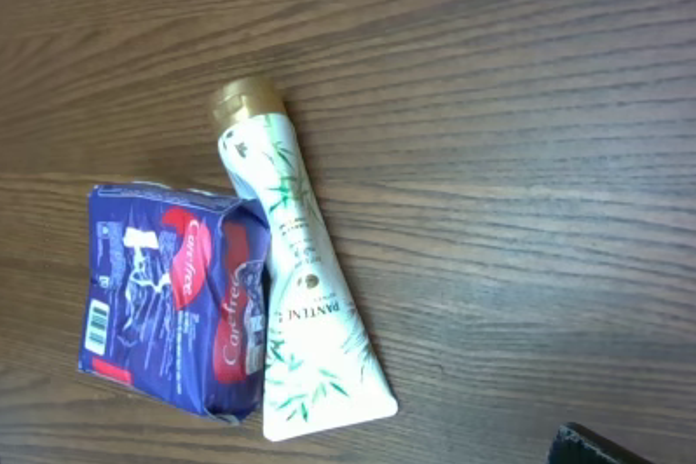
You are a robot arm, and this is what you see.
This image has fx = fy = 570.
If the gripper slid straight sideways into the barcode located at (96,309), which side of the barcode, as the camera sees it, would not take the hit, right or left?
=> Left
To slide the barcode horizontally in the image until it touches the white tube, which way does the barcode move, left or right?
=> Right
